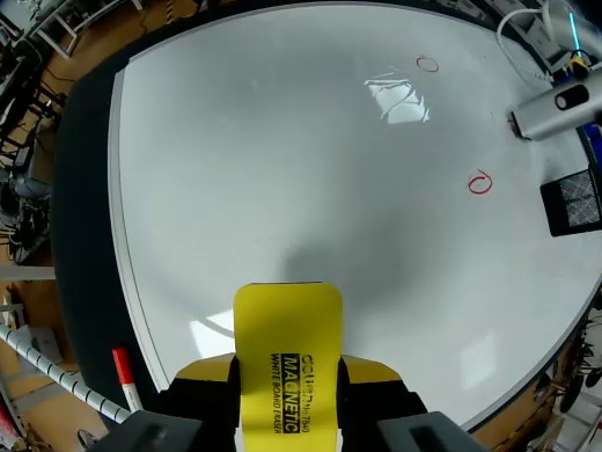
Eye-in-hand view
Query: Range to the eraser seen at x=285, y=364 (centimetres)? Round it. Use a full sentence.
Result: Seen from the camera, the eraser seen at x=285, y=364 lies at a depth of 9 cm.
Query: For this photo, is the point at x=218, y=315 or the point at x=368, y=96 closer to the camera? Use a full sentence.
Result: Depth-wise, of the point at x=218, y=315 and the point at x=368, y=96, the nearer is the point at x=218, y=315.
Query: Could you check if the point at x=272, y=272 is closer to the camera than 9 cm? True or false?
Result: False
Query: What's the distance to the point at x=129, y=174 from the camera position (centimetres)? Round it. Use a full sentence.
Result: The point at x=129, y=174 has a depth from the camera of 19 cm.
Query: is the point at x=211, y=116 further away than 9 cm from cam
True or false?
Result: True
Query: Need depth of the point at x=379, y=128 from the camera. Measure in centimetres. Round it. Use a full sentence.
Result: The distance from the camera to the point at x=379, y=128 is 21 cm.
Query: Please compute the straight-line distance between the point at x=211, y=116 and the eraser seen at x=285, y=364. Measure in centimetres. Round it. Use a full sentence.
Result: The point at x=211, y=116 and the eraser seen at x=285, y=364 are 21 cm apart.
